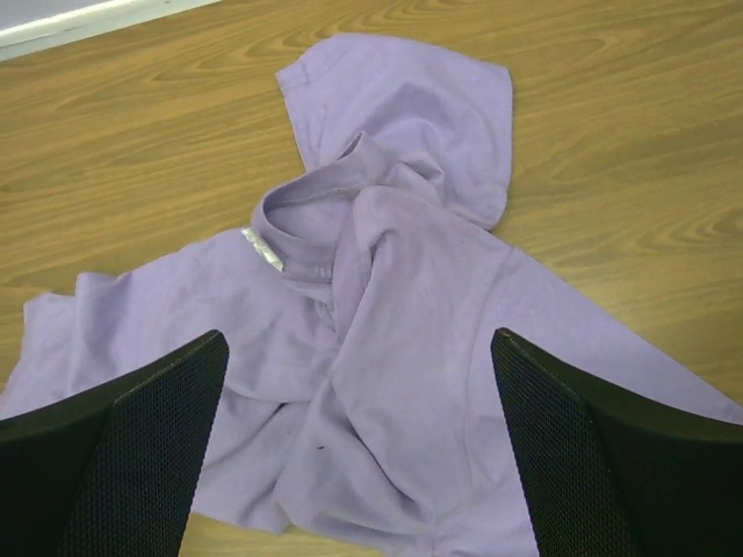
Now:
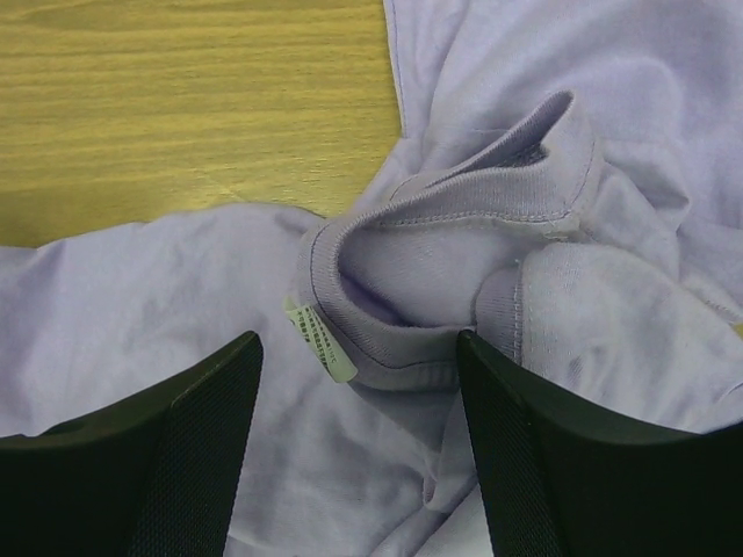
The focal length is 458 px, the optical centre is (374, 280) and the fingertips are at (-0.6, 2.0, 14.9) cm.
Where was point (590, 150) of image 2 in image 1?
[379, 155]
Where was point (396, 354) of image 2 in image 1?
[301, 253]
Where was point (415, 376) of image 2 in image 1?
[316, 271]
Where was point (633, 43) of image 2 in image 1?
[407, 113]
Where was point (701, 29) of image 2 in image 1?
[432, 101]
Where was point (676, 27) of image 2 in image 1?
[421, 103]
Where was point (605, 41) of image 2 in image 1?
[390, 114]
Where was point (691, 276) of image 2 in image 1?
[454, 208]
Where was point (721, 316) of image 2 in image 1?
[476, 224]
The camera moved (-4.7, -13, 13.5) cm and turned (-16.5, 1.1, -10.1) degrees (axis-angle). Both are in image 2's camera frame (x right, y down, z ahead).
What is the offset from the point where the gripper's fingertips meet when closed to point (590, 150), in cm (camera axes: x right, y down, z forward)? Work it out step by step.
Same point in image 1: (379, 155)
Lens distortion: small
With the camera's turn undone = (379, 155) rotated by (16.5, -1.1, 10.1) degrees = (408, 0)
Disparity in x = 408 − 590 = -182 px
Pixels from centre = 408 − 374 = 34 px
Depth = (focal length × move right − pixels from centre × move ahead) ÷ disparity = (458 × (-4.7) − 34 × 13.5) ÷ (-182) = (-2152.6 − 459) ÷ (-182) = -2611.6 ÷ (-182) = 14.3 cm
Right of the camera = (x − centre x) × depth ÷ focal length = (590 − 374) × 14.3 ÷ 458 = 6.7 cm
Down from the camera = (y − centre y) × depth ÷ focal length = (150 − 280) × 14.3 ÷ 458 = -4.1 cm
Offset = (right, down, depth) − fingertips = (6.7, -4.1, 14.3) − (-0.6, 2.0, 14.9) = (7.3, -6.1, -0.6) cm
Between the fingers? no
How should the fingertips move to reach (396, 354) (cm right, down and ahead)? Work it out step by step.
Same point in image 1: (301, 253)
Lens distortion: small
With the camera's turn undone = (301, 253) rotated by (16.5, -1.1, 10.1) degrees = (305, 100)
Disparity in y = 100 − 354 = -254 px
Pixels from centre = 100 − 280 = -180 px
Depth = (focal length × move down − pixels from centre × move ahead) ÷ disparity = (458 × (-13) − (-180) × 13.5) ÷ (-254) = (-5954 − (-2430)) ÷ (-254) = -3524 ÷ (-254) = 13.9 cm
Right of the camera = (x − centre x) × depth ÷ focal length = (396 − 374) × 13.9 ÷ 458 = 0.7 cm
Down from the camera = (y − centre y) × depth ÷ focal length = (354 − 280) × 13.9 ÷ 458 = 2.2 cm
Offset = (right, down, depth) − fingertips = (0.7, 2.2, 13.9) − (-0.6, 2.0, 14.9) = (1.3, 0.2, -1.0) cm
Between the fingers? yes
